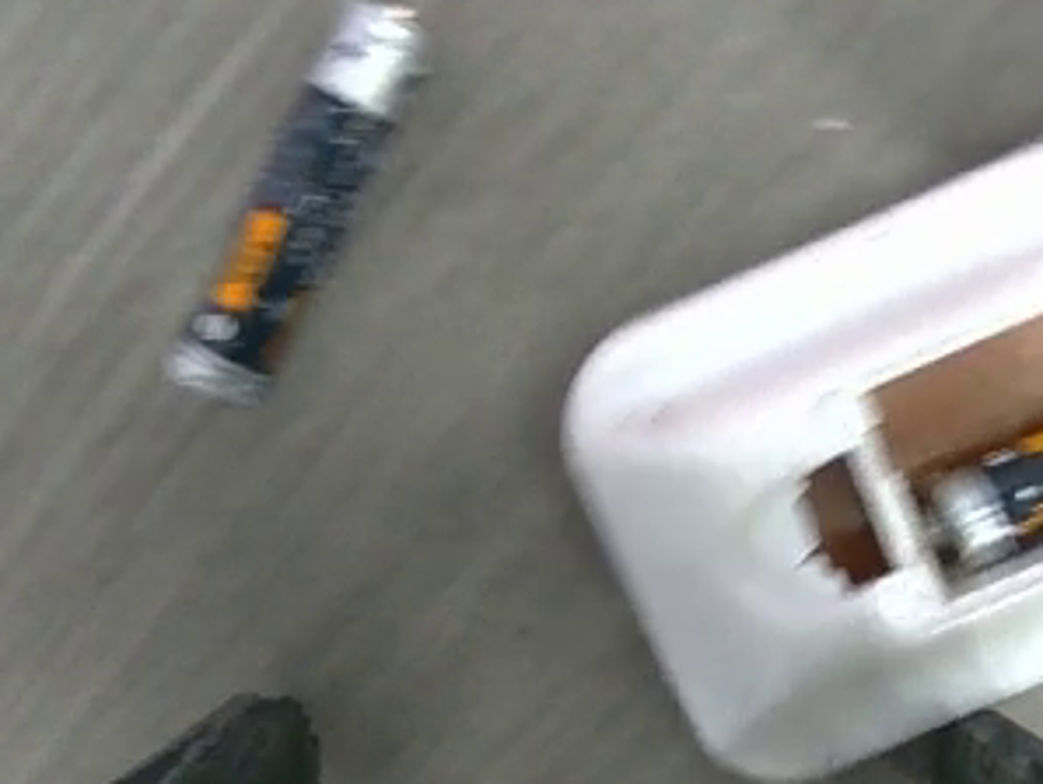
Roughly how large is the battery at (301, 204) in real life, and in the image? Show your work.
Physical span ≈ 4.2 cm
Opposite edges: (207, 394), (399, 9)
Span in the image = sqrt((399 - 207)^2 + (394 - 9)^2) = 430 px
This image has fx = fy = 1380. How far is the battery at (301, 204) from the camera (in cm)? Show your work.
Distance = focal length * physical span / span in the image = 1380 * 4.2 / 430 = 13.5 cm
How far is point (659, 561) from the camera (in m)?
0.142
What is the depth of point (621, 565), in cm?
14.9
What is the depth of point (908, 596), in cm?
14.1
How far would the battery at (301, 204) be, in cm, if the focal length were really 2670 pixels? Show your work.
Distance = focal length * physical span / span in the image = 2670 * 4.2 / 430 = 26.1 cm
